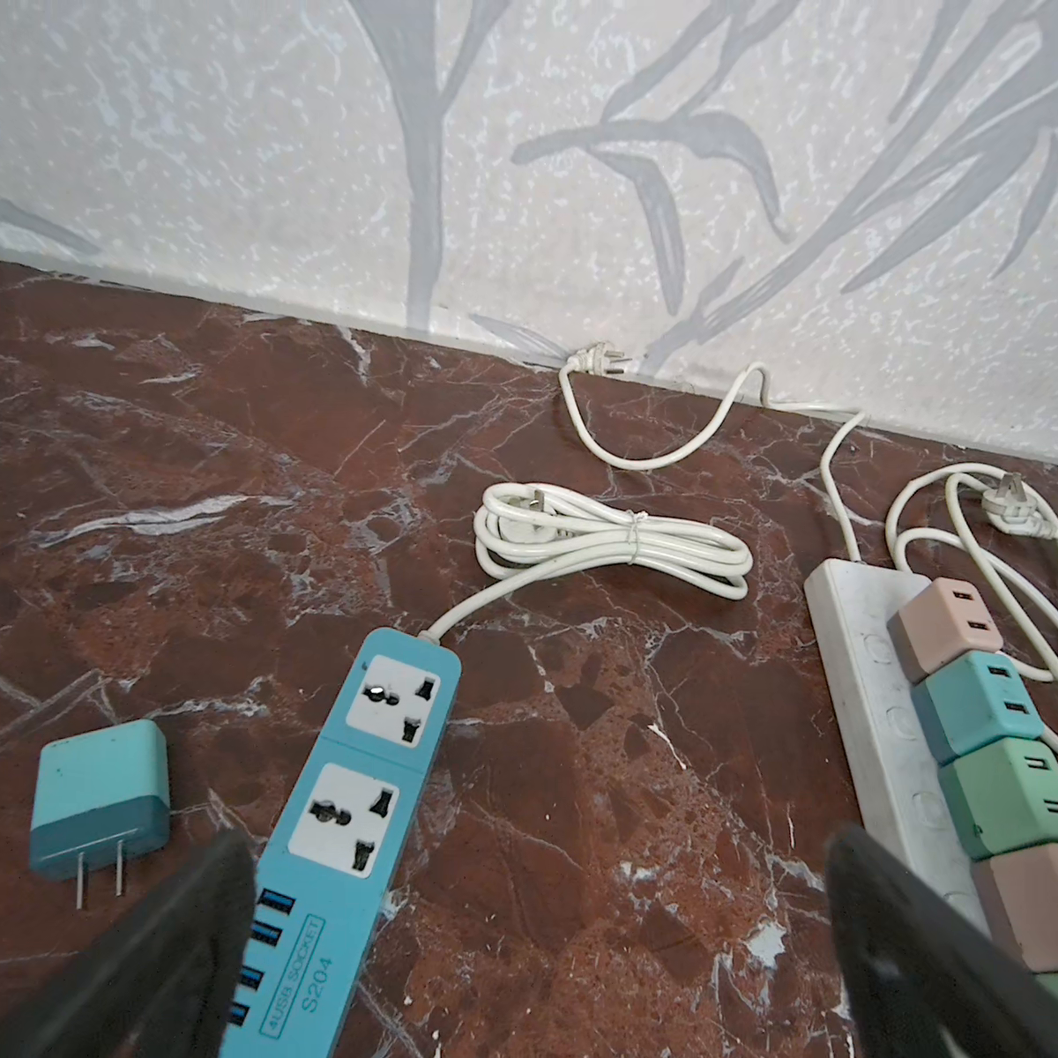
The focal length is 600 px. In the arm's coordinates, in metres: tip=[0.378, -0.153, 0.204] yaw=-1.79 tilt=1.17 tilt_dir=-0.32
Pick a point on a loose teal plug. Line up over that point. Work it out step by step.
Loose teal plug: at (100, 796)
Where the gripper would land: (424, 985)
Offset right in the image ≈ -0.133 m
Offset up in the image ≈ 0.053 m
Image right, in the arm's axes = (cos(yaw), sin(yaw)) = (cos(-1.79), sin(-1.79)) = (-0.217, -0.976)
Image up, in the arm's axes = (-sin(yaw), cos(yaw)) = (0.976, -0.217)
Move = offset right × image right + offset up × image up = -0.133 × (-0.217, -0.976) + 0.053 × (0.976, -0.217) = (0.081, 0.118) m
New position = tip + move = (0.378, -0.153) + (0.081, 0.118) = (0.459, -0.035) m
Distance to move = √(0.081² + 0.118²) = 0.143 m
Lined up to begin with (within 0.02 m)? 0.143 ≥ 0.02, so no
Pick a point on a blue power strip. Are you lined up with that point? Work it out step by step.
Blue power strip: at (355, 825)
Where the gripper would land: (424, 985)
Offset right in the image ≈ -0.035 m
Offset up in the image ≈ 0.047 m
Image right, in the arm's axes = (cos(yaw), sin(yaw)) = (cos(-1.79), sin(-1.79)) = (-0.217, -0.976)
Image up, in the arm's axes = (-sin(yaw), cos(yaw)) = (0.976, -0.217)
Move = offset right × image right + offset up × image up = -0.035 × (-0.217, -0.976) + 0.047 × (0.976, -0.217) = (0.053, 0.024) m
New position = tip + move = (0.378, -0.153) + (0.053, 0.024) = (0.431, -0.129) m
Distance to move = √(0.053² + 0.024²) = 0.058 m
Lined up (within 0.02 m)? 0.058 ≥ 0.02, so no
